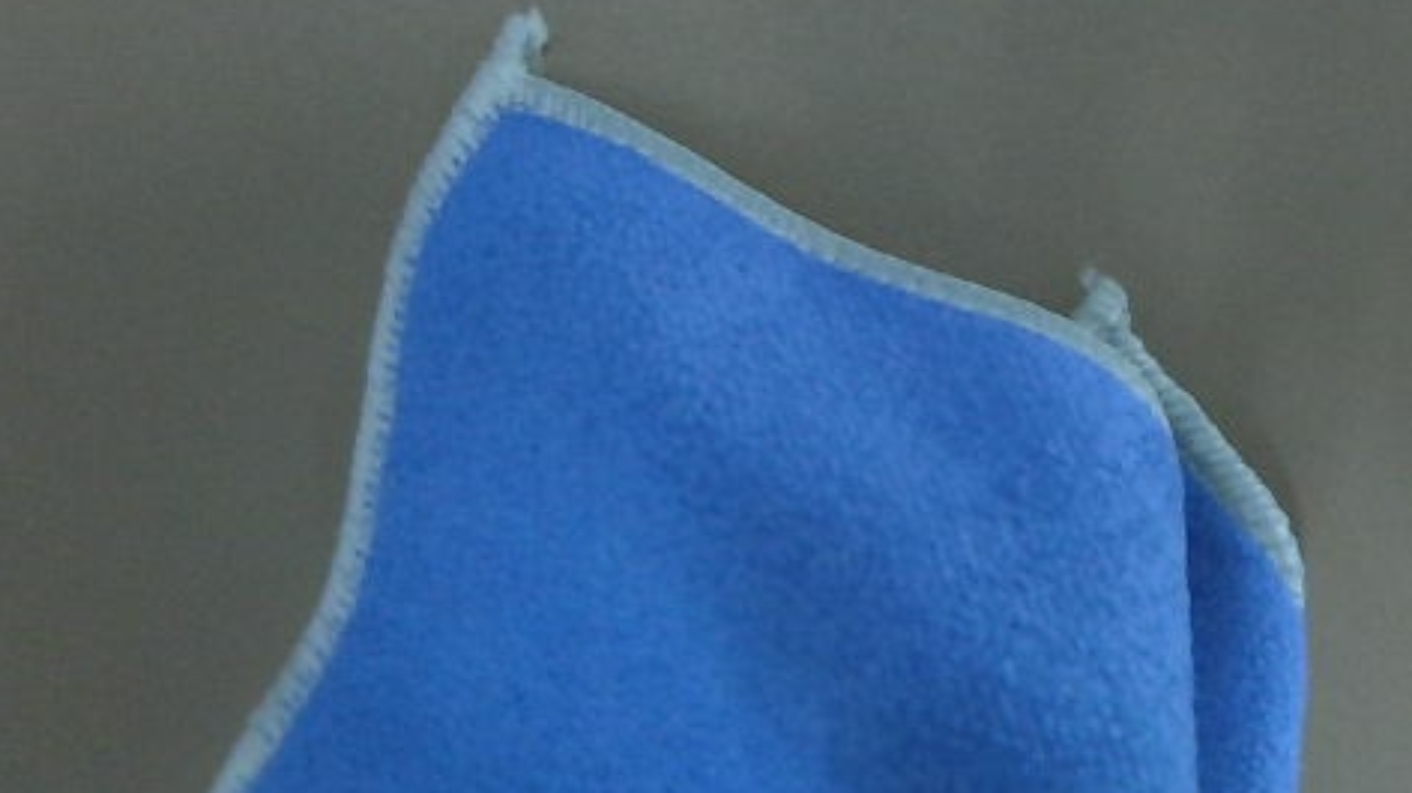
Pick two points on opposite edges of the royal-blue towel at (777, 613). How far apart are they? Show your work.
True size ~ 13.9 cm
Edge pixels: (355, 472), (1300, 789)
Size in the image = sqrt((1300 - 355)**2 + (789 - 472)**2) = 997 px
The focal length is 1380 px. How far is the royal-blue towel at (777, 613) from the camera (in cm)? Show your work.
Distance from the camera = focal length * true size / size in the image = 1380 * 13.9 / 997 = 19.2 cm
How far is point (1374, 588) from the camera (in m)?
0.20
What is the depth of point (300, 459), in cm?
20.6
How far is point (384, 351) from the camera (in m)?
0.20
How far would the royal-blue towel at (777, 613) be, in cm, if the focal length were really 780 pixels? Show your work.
Distance from the camera = focal length * true size / size in the image = 780 * 13.9 / 997 = 10.9 cm
